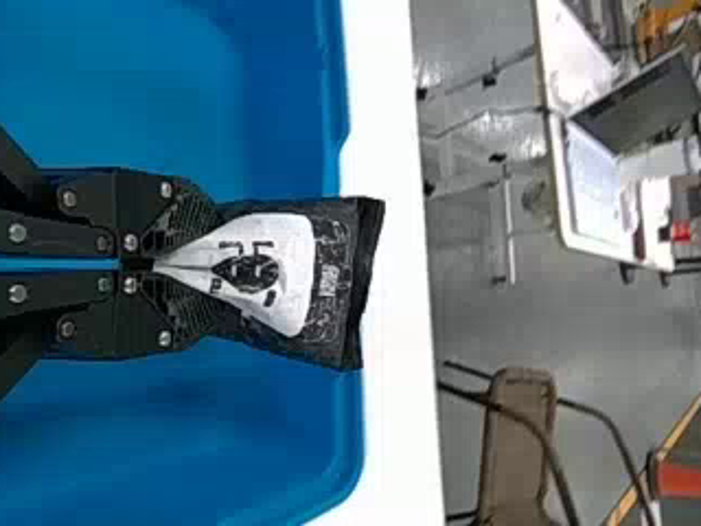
depth from camera for point column 213, row 386
Roughly is fine.
about 291 mm
Along the viewing direction, how far away is point column 84, row 121? Roughly is fine.
about 247 mm
From the camera's viewpoint, is point column 305, row 158 closer in than point column 369, row 47?
yes
What depth does the camera see point column 491, row 305 at? Roughly is fine.
about 2144 mm
How far away from the viewer does point column 585, row 505 sit? Roughly is fine.
about 2730 mm
Along the viewing direction, how far away is point column 73, row 119? Roughly is fine.
about 244 mm
